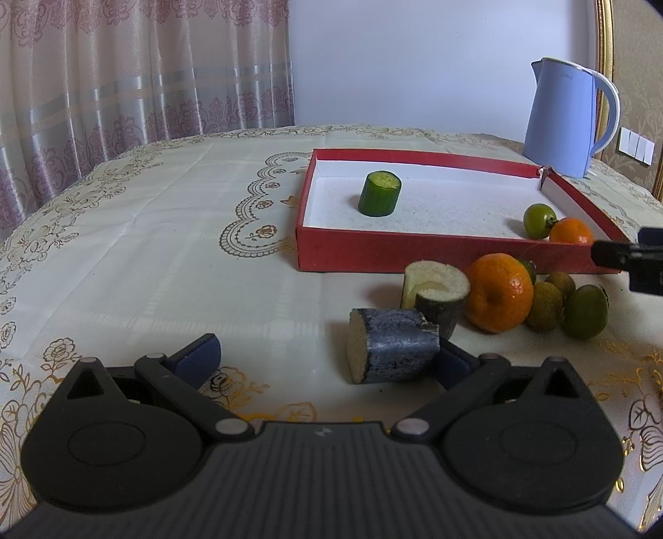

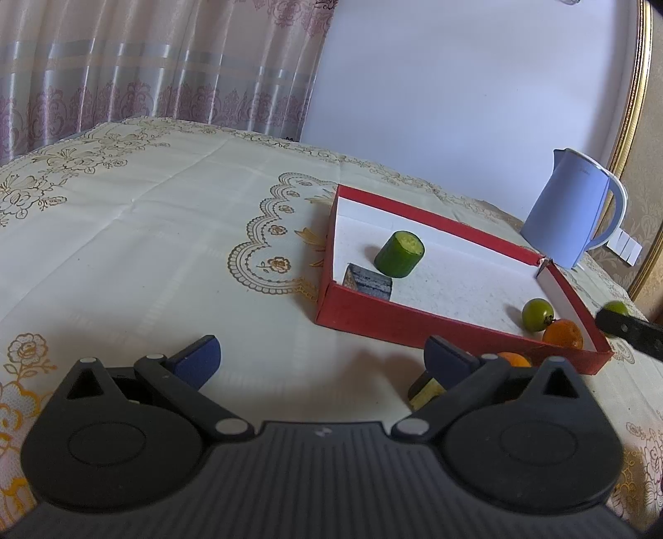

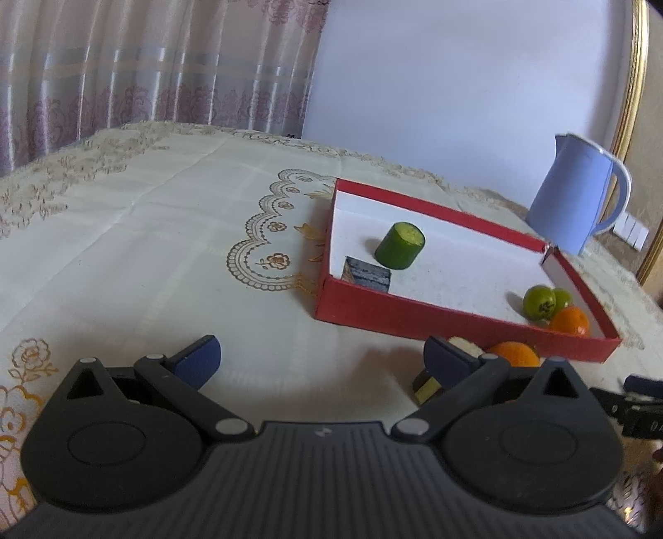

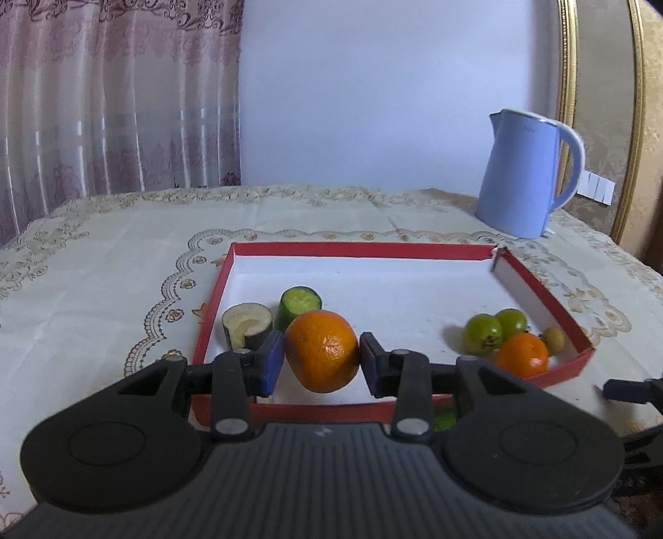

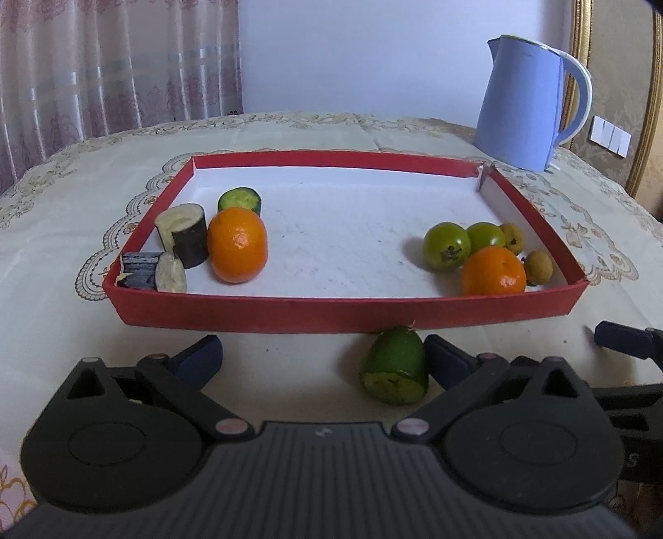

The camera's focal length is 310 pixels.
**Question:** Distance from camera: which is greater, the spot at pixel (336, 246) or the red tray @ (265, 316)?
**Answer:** Farther: the spot at pixel (336, 246)

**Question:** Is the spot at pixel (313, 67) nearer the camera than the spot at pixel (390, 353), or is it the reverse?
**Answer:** The spot at pixel (390, 353) is closer.

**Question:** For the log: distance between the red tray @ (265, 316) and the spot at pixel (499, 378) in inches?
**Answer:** ~4.3in

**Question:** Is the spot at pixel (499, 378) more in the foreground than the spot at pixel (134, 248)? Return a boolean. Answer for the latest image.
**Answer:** True

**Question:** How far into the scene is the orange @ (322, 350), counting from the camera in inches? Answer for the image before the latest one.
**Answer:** About 5.3in.

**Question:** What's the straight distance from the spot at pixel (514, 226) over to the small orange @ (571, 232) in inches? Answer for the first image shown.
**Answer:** Estimated: 2.8in.

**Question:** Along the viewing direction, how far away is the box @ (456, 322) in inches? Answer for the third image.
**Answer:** 7.1in, roughly.

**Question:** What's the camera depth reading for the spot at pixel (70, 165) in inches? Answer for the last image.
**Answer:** Around 15.0in.

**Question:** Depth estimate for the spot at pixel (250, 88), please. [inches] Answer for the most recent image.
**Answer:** 44.0in or so.

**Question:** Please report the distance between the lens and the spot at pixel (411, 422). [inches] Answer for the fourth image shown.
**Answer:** Looks like 2.4in.

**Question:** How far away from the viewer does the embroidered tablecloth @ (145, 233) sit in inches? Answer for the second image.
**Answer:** The depth is 8.7in.

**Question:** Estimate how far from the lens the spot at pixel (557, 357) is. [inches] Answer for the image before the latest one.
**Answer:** I'd estimate 8.4in.

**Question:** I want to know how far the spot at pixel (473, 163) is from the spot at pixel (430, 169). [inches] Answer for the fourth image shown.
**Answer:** Approximately 6.7in.

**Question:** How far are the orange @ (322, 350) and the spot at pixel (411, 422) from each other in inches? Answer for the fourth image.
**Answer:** I get 3.0in.

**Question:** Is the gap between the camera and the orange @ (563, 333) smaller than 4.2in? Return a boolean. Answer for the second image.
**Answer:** False

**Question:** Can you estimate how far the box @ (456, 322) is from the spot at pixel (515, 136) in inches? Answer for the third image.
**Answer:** 43.2in or so.

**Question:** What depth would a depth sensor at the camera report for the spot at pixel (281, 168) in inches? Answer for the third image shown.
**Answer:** It's about 16.9in away.

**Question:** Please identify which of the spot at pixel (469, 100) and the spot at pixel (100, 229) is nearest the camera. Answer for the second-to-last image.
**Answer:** Looks like the spot at pixel (100, 229).

